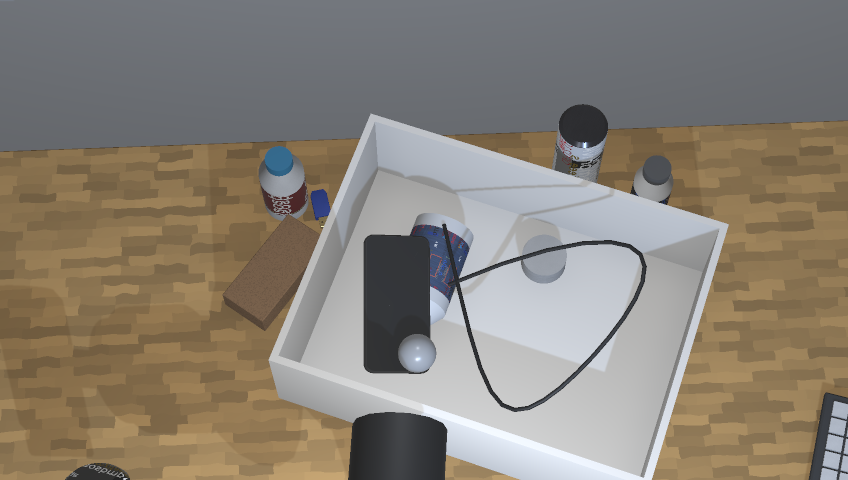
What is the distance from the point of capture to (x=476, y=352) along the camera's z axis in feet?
5.37

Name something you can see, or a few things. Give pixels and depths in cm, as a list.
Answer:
- plug [320, 206]: 181.5 cm
- ball [417, 353]: 164.4 cm

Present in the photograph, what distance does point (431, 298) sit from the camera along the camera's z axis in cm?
170.8

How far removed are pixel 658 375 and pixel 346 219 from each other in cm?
37.9

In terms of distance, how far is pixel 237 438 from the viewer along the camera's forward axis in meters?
1.71

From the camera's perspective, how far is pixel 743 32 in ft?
7.76

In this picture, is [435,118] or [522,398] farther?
[435,118]

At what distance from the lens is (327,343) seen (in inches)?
69.06

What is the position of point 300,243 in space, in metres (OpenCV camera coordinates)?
(-0.137, 0.004, 1.773)

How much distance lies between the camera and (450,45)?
236.8cm

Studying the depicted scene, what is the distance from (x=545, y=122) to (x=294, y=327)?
1.03m

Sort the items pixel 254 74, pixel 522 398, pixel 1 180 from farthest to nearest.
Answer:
pixel 254 74 > pixel 1 180 > pixel 522 398

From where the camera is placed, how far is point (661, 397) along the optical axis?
5.667 ft

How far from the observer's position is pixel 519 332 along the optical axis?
69.23 inches

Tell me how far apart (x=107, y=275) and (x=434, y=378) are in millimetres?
385

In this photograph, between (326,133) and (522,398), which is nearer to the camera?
(522,398)

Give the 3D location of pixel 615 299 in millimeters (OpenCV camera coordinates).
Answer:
(212, 66, 1774)

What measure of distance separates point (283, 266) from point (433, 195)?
0.20 meters
